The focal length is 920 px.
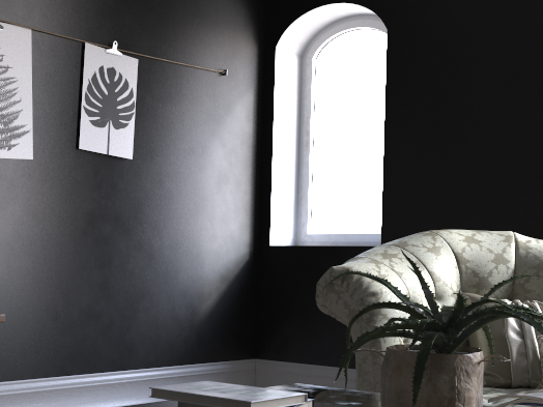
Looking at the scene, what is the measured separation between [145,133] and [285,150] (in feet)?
4.14

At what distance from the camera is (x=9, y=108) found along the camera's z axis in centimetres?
450

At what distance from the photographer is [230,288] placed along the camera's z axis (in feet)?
19.3

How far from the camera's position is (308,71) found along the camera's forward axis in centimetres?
636

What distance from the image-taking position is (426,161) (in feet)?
17.9

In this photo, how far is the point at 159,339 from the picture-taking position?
209 inches

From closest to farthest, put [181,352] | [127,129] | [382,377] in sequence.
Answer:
[382,377] < [127,129] < [181,352]

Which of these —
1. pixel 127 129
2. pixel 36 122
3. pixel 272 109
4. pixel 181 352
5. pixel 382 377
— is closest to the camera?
pixel 382 377

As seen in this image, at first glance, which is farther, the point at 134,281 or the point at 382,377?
the point at 134,281

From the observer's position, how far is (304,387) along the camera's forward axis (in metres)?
2.67

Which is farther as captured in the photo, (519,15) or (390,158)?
(390,158)

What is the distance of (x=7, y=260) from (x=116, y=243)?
752 millimetres

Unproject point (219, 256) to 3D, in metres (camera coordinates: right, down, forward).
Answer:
(-0.33, 0.33, 5.79)

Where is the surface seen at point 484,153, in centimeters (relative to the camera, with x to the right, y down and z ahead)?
(119, -27, 525)

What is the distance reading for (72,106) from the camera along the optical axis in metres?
4.83

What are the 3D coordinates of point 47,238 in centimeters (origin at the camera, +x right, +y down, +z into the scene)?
(-115, 18, 466)

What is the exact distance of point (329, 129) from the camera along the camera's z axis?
6278 mm

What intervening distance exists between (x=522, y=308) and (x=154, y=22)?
3955 mm

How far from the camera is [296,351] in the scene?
588 cm

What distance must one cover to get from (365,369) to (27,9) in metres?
2.46

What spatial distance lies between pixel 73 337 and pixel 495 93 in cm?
268

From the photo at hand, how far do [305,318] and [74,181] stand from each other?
1.84 m
